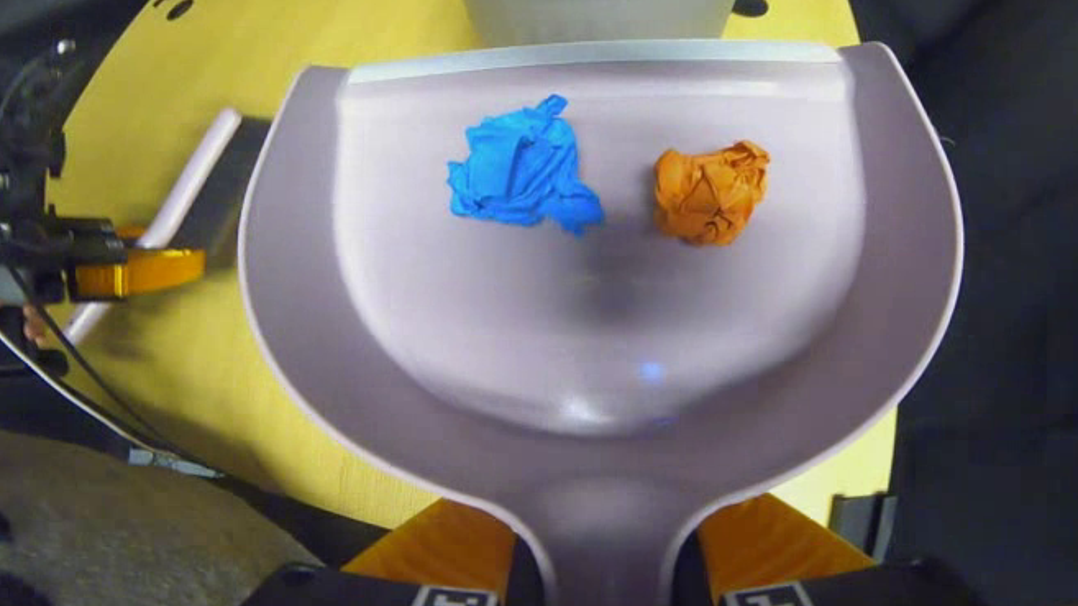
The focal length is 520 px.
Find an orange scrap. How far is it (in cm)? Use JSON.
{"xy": [712, 186], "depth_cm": 16.3}
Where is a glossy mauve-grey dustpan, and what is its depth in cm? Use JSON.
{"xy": [596, 378], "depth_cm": 15.6}
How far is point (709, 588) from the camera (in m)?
0.073
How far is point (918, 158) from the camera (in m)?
0.148
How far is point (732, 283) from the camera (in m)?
0.164
